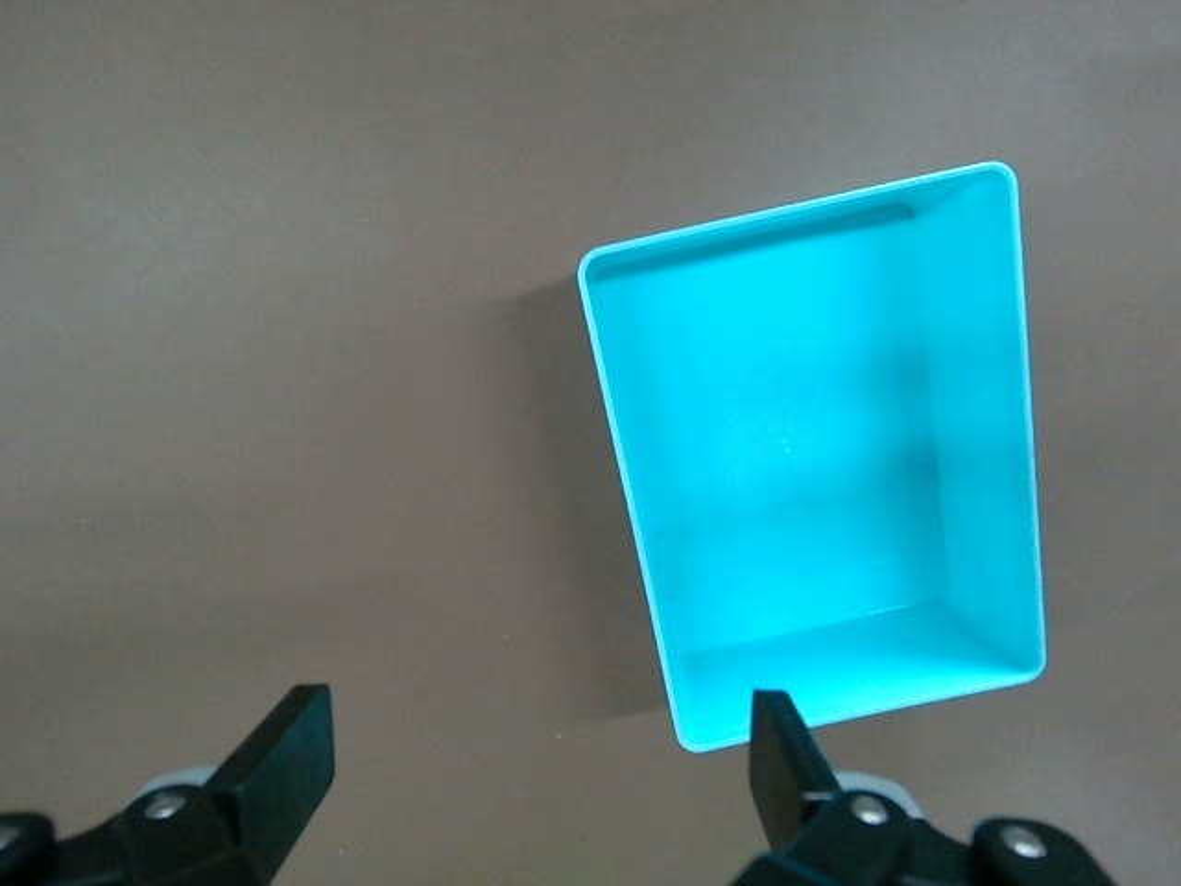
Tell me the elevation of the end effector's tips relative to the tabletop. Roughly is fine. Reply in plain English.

The fingertips are 14 in off the tabletop.

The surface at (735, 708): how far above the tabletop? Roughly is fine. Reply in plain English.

The surface at (735, 708) is 3 in above the tabletop.

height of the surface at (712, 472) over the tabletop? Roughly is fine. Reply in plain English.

The surface at (712, 472) is 0 in above the tabletop.

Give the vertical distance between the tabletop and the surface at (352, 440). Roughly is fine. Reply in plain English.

The surface at (352, 440) is 0 in above the tabletop.

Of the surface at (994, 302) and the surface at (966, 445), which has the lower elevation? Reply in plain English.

Of the surface at (994, 302) and the surface at (966, 445), the surface at (966, 445) is lower.

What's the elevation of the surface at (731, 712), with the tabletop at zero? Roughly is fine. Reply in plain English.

Measured up from the tabletop, the surface at (731, 712) is at 3 in.

